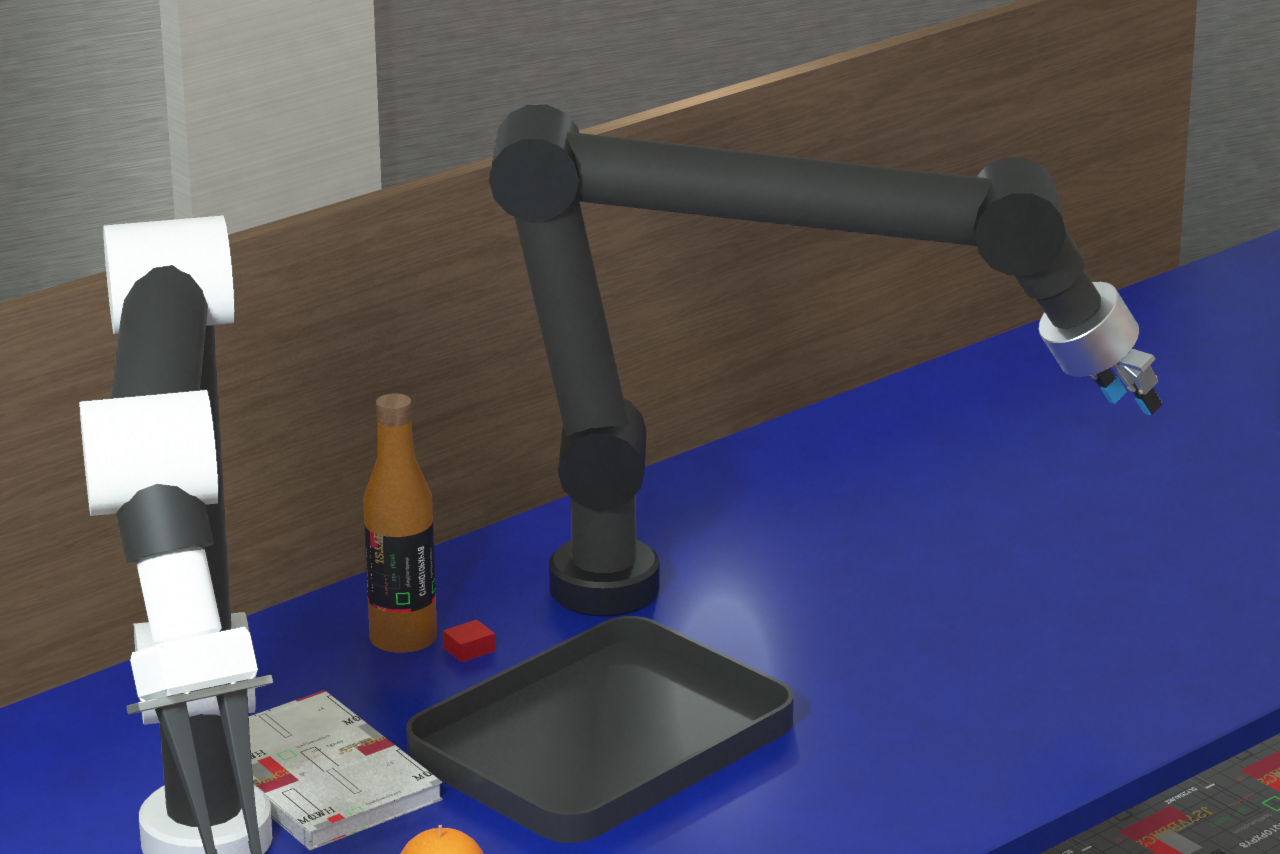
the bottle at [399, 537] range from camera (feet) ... 9.7
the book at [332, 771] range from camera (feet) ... 9.1
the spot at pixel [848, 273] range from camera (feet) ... 12.2
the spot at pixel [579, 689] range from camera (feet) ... 9.6
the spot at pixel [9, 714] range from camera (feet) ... 9.5
